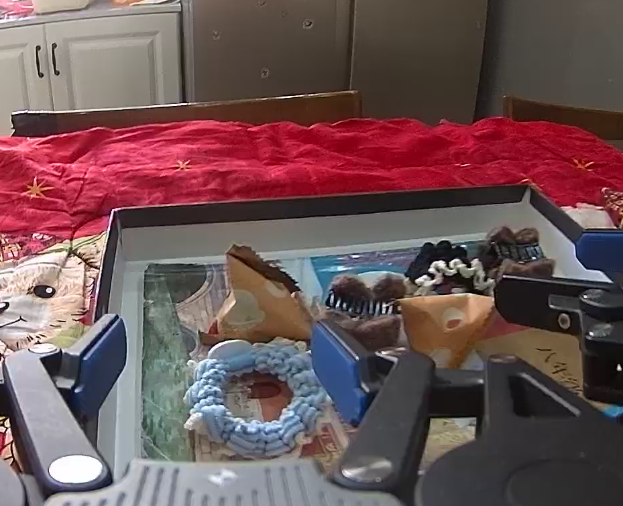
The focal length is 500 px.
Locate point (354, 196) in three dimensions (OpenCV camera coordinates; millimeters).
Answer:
(30, -39, 341)

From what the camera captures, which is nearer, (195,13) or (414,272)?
(414,272)

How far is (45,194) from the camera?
0.375 metres

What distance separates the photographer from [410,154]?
1.652ft

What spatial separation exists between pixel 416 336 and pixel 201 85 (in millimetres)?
1184

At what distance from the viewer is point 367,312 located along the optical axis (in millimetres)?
254

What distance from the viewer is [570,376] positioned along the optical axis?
0.254 meters

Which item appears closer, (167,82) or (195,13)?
(195,13)

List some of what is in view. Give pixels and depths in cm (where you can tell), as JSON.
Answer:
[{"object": "box", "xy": [317, 204], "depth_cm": 33.4}, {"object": "blue braided ring", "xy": [253, 400]}, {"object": "brown paper cone", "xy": [253, 299], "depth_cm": 23.7}, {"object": "furry brown hair clip", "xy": [364, 306], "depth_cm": 25.8}]

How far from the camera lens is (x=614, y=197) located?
0.460m

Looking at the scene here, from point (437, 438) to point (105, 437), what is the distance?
0.147 metres

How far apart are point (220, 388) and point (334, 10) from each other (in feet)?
4.155

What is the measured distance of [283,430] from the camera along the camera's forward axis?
0.198 m

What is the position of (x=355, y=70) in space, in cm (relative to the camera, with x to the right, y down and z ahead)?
(13.6, -51.5, 136.1)

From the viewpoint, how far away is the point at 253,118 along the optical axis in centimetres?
63.0

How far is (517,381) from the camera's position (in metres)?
0.095

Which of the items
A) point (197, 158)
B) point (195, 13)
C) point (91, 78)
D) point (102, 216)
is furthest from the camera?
point (91, 78)

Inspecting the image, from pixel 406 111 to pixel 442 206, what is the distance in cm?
118.8
